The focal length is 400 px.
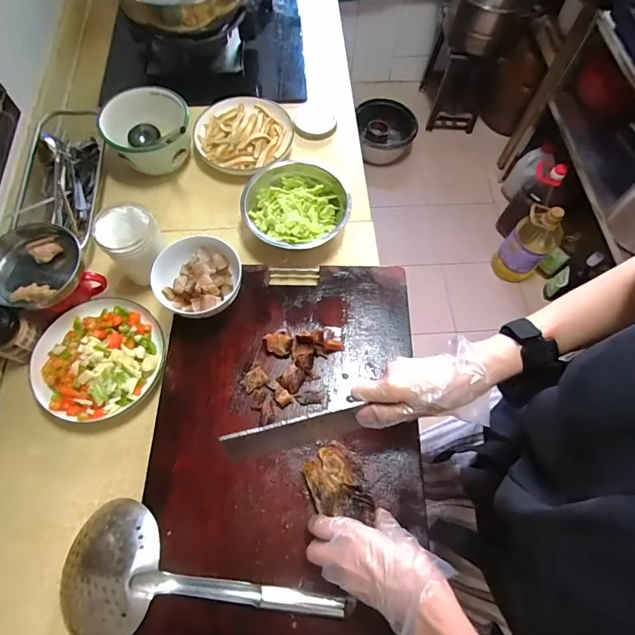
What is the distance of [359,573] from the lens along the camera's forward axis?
0.38 meters

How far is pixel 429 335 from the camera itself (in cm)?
143.7

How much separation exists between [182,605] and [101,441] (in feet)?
0.78

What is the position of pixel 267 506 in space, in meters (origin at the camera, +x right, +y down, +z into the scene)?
(-0.062, 0.232, 0.488)

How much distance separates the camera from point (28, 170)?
65.7cm

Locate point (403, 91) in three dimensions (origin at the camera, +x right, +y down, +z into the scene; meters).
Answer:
(0.400, -1.054, 1.854)

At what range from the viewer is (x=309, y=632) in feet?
1.42

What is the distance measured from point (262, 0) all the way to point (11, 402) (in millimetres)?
931

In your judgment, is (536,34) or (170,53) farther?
(536,34)

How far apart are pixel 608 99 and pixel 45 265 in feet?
5.41

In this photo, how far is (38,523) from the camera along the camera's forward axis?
0.50 meters

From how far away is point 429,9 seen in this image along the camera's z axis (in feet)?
5.06

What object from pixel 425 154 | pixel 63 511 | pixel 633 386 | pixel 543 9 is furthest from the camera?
pixel 425 154

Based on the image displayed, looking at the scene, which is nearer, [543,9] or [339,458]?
[339,458]

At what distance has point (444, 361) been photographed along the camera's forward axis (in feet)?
1.41

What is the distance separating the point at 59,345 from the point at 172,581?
0.35 metres

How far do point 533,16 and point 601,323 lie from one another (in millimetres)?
1438

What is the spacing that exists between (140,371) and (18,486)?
0.21 meters

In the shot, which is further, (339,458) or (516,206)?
(516,206)

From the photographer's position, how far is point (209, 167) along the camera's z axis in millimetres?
709

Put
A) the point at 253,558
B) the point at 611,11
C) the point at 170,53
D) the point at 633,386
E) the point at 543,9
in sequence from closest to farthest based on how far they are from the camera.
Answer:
1. the point at 633,386
2. the point at 253,558
3. the point at 170,53
4. the point at 611,11
5. the point at 543,9

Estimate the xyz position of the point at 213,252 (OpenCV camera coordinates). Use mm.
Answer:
(-152, -95, 578)

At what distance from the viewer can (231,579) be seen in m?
0.45
